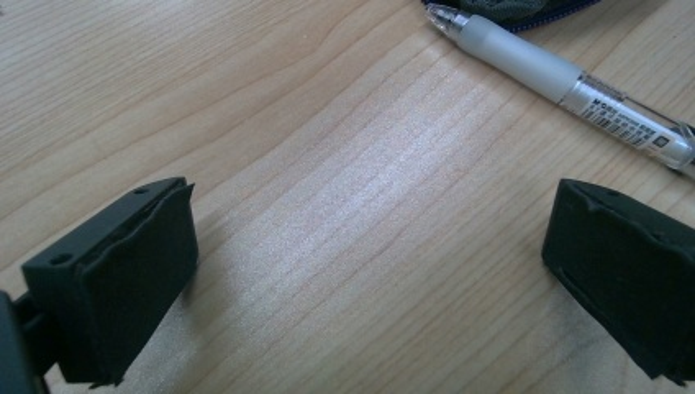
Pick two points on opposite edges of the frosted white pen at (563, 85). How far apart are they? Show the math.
Physical size ≈ 1.2 cm
Endpoints: (555, 101), (574, 65)
Apparent size = √((574 - 555)² + (101 - 65)²) = 41 px
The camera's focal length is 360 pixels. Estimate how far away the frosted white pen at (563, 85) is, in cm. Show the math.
Depth = focal length × physical size / apparent size = 360 × 1.2 / 41 = 10.5 cm
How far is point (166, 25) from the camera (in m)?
0.129
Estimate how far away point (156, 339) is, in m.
0.090
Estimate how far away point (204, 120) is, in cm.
11.4
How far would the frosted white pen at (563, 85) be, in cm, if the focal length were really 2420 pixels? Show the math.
Depth = focal length × physical size / apparent size = 2420 × 1.2 / 41 = 70.8 cm
